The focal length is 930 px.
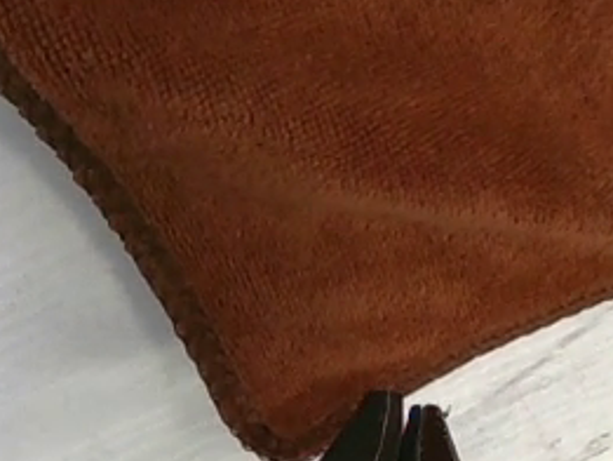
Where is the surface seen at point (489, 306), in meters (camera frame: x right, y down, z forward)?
(0.035, 0.014, 0.173)

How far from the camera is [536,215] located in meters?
0.164

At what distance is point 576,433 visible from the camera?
0.202 m

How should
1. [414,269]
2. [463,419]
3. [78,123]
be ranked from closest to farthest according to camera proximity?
[78,123] → [414,269] → [463,419]

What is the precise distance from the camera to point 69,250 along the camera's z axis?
15.5 cm

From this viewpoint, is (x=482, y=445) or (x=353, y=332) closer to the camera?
(x=353, y=332)

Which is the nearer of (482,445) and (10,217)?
(10,217)

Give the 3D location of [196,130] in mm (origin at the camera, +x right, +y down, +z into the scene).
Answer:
(-16, -14, 140)

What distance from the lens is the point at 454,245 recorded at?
0.163 m

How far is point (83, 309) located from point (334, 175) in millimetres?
48

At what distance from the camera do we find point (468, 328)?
174 millimetres

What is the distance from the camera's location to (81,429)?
0.557 feet

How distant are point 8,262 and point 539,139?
0.090 m

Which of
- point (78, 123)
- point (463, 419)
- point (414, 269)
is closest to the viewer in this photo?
point (78, 123)

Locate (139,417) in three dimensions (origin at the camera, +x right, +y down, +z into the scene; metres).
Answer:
(-0.030, 0.034, 0.171)

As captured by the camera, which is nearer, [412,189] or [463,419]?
[412,189]

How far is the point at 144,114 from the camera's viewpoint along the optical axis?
0.450 feet

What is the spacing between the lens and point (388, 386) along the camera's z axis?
17.4cm

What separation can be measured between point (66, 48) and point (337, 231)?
50 mm

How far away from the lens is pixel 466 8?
0.148 meters

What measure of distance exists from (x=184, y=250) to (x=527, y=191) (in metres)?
0.060

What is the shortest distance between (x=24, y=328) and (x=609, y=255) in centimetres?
10.6
